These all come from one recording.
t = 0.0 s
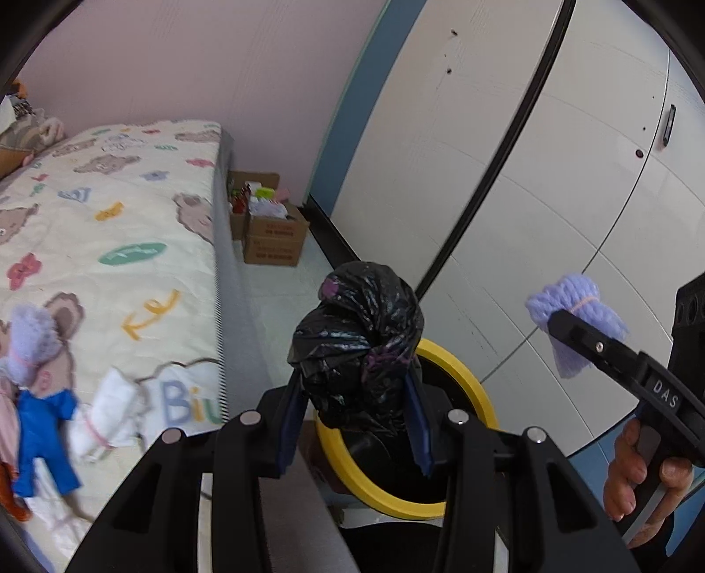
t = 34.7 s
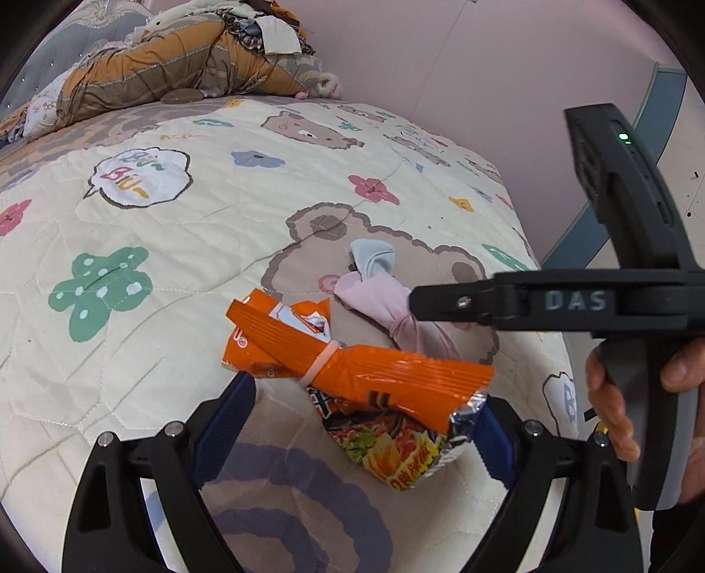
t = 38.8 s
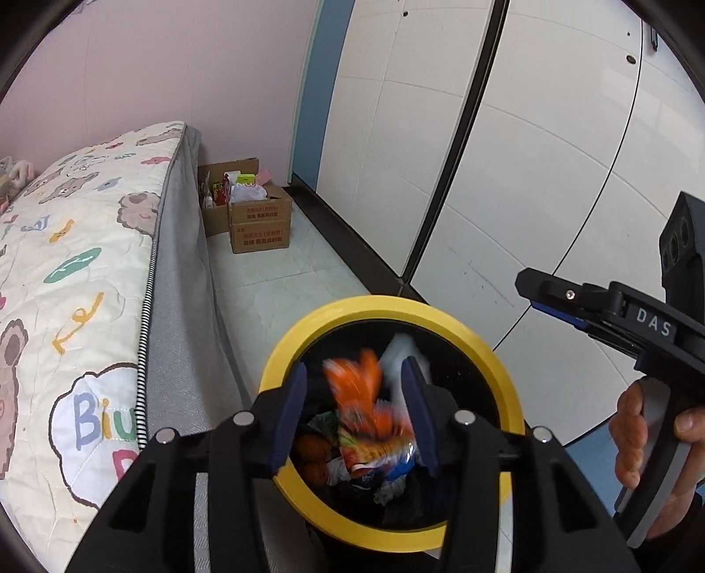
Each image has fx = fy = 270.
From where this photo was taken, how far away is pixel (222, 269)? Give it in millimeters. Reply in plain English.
It's roughly 1086 mm from the lens.
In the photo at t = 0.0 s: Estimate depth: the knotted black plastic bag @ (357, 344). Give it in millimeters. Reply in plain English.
I'd say 94 mm.
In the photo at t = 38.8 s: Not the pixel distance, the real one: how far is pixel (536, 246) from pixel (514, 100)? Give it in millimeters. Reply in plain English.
~357 mm
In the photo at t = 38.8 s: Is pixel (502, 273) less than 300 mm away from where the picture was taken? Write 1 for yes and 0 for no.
0
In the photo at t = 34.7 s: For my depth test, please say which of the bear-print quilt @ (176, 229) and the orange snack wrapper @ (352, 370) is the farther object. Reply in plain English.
The bear-print quilt is the more distant one.
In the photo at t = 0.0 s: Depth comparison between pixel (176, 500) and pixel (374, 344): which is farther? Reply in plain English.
Pixel (374, 344) is the more distant one.
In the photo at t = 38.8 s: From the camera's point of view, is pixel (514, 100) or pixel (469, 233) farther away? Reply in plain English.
That would be pixel (469, 233).
